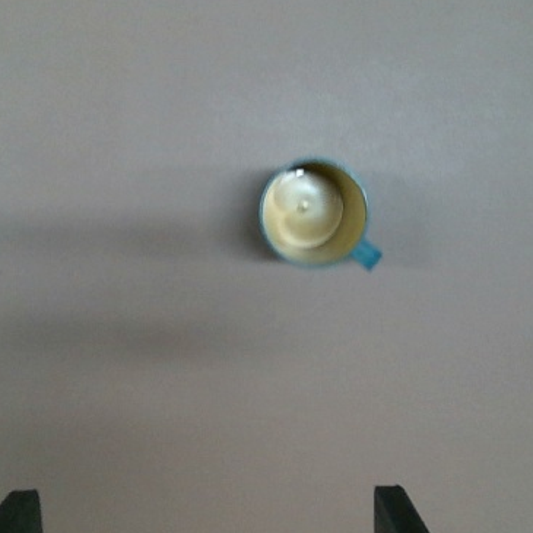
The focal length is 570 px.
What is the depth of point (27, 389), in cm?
54.5
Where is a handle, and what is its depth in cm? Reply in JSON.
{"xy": [365, 251], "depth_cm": 49.4}
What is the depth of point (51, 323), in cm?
53.2
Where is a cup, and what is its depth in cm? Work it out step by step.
Location: (313, 203)
Edges: (260, 209), (368, 214)
Apparent size = √((368 − 260)² + (214 − 209)²) = 108 px
Real size ≈ 9.4 cm
Depth = focal length × real size ÷ apparent size = 570 × 9.4 ÷ 108 = 49.6 cm
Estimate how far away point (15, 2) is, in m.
0.478
